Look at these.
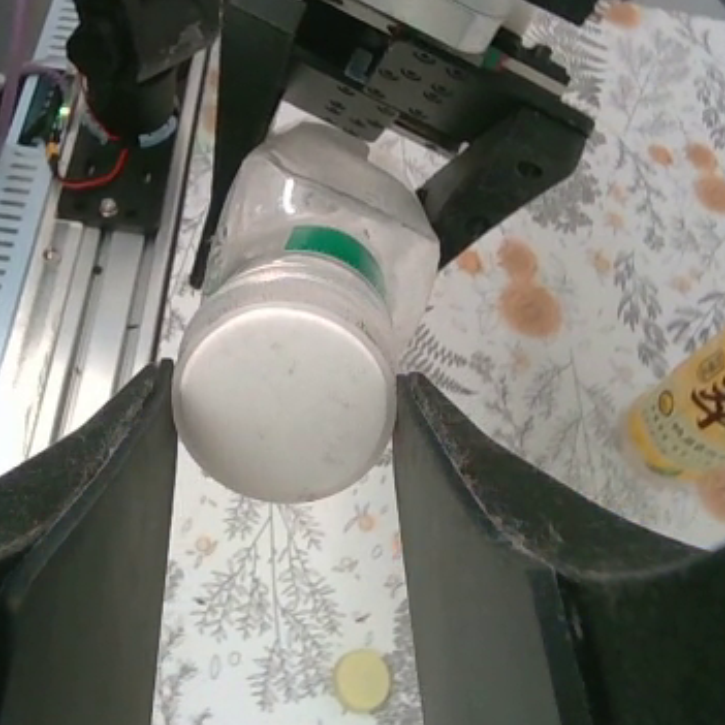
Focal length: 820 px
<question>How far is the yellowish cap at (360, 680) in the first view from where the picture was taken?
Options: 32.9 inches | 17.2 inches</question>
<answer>17.2 inches</answer>
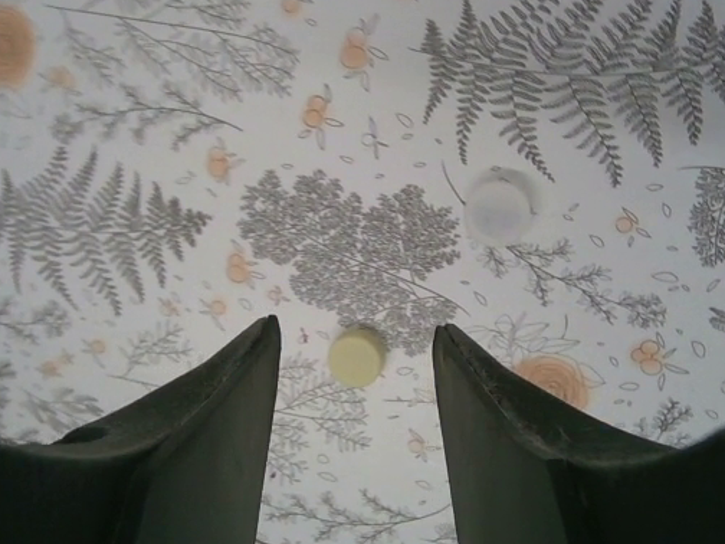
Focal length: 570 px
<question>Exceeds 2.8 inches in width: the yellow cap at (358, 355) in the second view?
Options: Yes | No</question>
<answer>No</answer>
